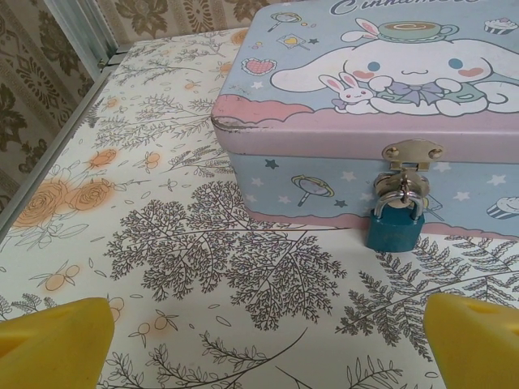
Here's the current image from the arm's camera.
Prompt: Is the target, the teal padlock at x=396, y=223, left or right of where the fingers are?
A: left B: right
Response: B

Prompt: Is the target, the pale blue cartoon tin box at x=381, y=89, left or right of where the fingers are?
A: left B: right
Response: B

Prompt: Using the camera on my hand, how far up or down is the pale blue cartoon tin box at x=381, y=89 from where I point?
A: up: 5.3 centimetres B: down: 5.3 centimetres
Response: A

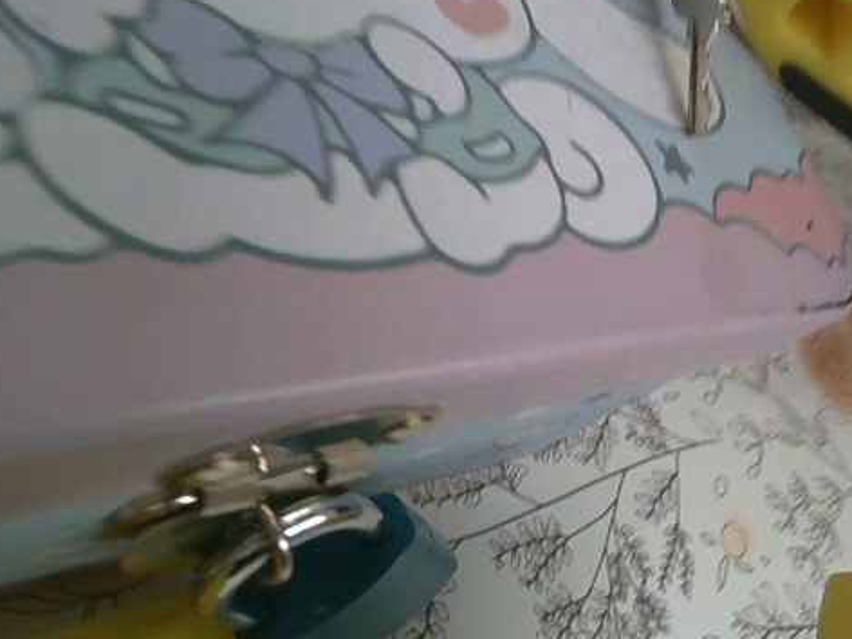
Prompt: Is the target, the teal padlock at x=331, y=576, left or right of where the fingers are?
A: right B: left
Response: B

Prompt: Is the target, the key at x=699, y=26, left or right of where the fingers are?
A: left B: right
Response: B

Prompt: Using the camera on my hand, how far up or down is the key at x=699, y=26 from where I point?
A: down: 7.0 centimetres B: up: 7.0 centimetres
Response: B

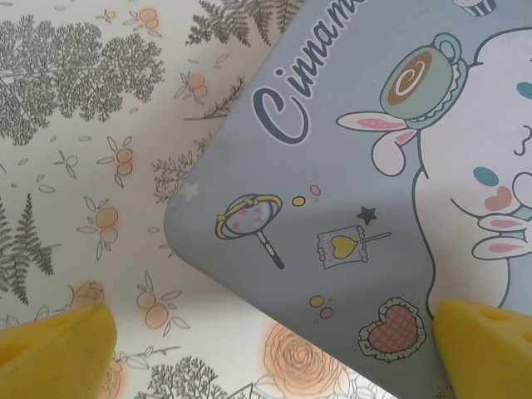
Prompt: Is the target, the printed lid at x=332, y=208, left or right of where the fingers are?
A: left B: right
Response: B

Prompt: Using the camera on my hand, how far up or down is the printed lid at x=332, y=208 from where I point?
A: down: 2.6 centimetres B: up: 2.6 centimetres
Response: B

